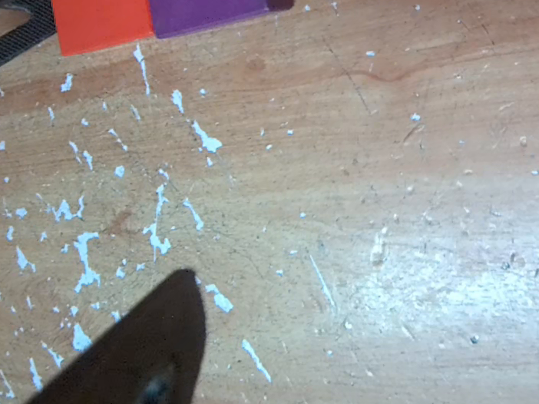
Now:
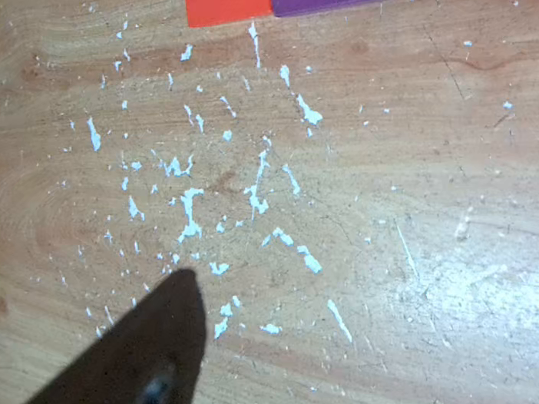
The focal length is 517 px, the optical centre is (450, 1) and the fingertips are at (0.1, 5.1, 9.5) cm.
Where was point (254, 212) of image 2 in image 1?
[156, 253]
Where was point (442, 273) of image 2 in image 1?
[360, 300]
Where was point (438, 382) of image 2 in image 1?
out of view
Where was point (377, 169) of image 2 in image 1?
[284, 195]
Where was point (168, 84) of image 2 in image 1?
[49, 120]
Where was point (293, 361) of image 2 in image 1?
out of view
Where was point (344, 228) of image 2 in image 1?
[254, 262]
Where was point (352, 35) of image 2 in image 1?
[247, 52]
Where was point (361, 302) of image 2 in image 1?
[277, 339]
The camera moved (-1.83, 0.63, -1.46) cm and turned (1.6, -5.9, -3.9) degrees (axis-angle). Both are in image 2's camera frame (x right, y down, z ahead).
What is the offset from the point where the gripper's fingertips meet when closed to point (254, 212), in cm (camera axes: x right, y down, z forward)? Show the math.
In image 1: (156, 253)
Lens distortion: small
With the camera's turn undone = (156, 253) rotated by (-1.6, 5.9, 3.9) degrees = (204, 239)
Disparity in x = 204 − 254 = -50 px
Pixels from centre = 204 − 450 = -246 px
Depth = (focal length × move right − pixels from centre × move ahead) ÷ disparity = (517 × (-1.83) − (-246) × (-1.46)) ÷ (-50) = (-946.11 − 359.16) ÷ (-50) = -1305.27 ÷ (-50) = 26.1 cm
Right of the camera ≈ -9.9 cm
Down from the camera ≈ 9.9 cm
From the fingertips = (right, down, depth) − fingertips = (-9.9, 9.9, 26.1) − (0.1, 5.1, 9.5) = (-10.0, 4.8, 16.6) cm
Would the fingertips close on that exact spot? no
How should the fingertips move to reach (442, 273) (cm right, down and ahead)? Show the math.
In image 1: (360, 300)
Lens distortion: small
With the camera's turn undone = (360, 300) rotated by (-1.6, 5.9, 3.9) degrees = (392, 310)
Disparity in x = 392 − 442 = -50 px
Pixels from centre = 392 − 450 = -58 px
Depth = (focal length × move right − pixels from centre × move ahead) ÷ disparity = (517 × (-1.83) − (-58) × (-1.46)) ÷ (-50) = (-946.11 − 84.68) ÷ (-50) = -1030.79 ÷ (-50) = 20.6 cm
Right of the camera ≈ -0.3 cm
Down from the camera ≈ 10.1 cm
From the fingertips = (right, down, depth) − fingertips = (-0.3, 10.1, 20.6) − (0.1, 5.1, 9.5) = (-0.4, 5.0, 11.1) cm
Would the fingertips close on that exact spot? no
